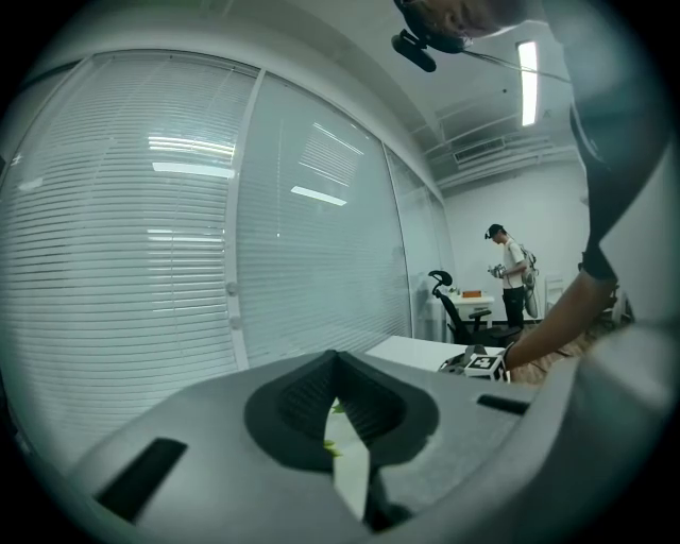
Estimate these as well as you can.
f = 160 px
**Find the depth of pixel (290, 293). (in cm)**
54.5 centimetres

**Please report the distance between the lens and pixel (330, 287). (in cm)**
66.7 centimetres

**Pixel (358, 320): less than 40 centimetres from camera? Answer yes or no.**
no

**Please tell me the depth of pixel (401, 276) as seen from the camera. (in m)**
1.083 metres

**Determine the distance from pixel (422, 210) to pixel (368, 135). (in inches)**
38.6 inches

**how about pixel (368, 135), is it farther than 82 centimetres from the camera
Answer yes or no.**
yes

